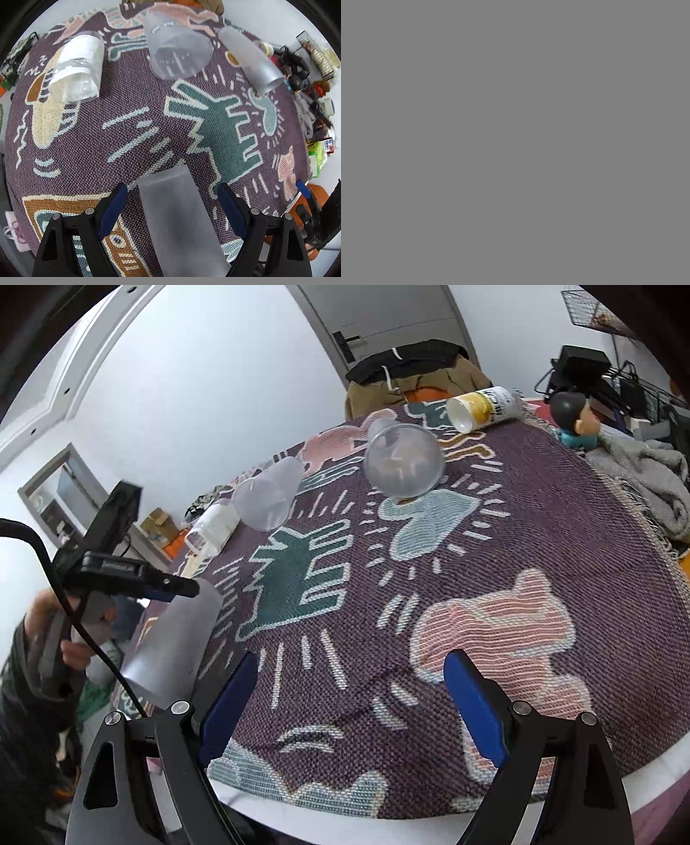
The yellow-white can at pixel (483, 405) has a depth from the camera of 11.6 inches.
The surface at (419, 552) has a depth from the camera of 9.0 inches.
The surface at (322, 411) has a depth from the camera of 59.0 inches.
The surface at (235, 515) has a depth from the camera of 17.4 inches.
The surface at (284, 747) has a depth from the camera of 6.4 inches.
